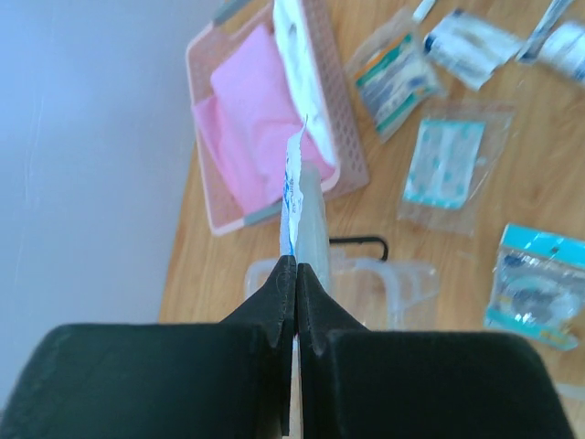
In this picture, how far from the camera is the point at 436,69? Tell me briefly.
About 381 mm.
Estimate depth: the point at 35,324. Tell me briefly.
Depth: 528 mm.
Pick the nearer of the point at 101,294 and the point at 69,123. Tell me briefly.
Closer: the point at 69,123
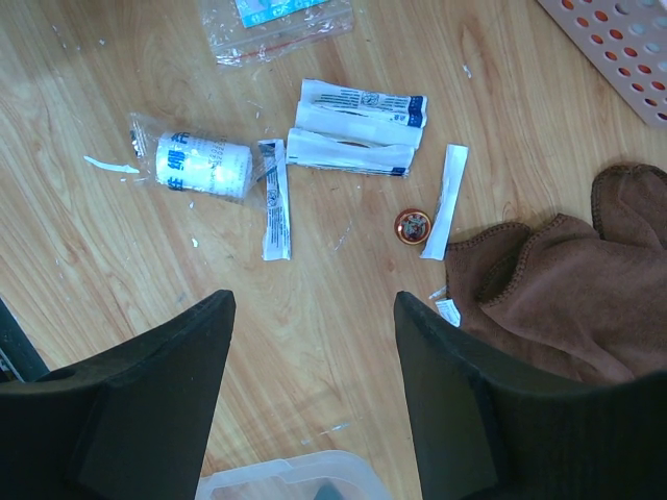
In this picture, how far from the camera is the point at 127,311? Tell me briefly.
About 288 mm.
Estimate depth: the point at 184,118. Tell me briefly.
Depth: 258 mm.
